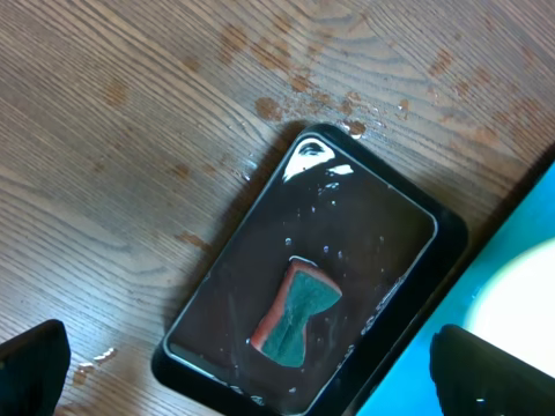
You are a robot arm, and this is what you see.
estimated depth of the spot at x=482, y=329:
41 centimetres
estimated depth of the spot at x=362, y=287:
38 centimetres
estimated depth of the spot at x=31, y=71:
30 centimetres
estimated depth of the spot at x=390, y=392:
41 centimetres
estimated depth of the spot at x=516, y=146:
39 centimetres
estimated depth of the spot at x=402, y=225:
38 centimetres
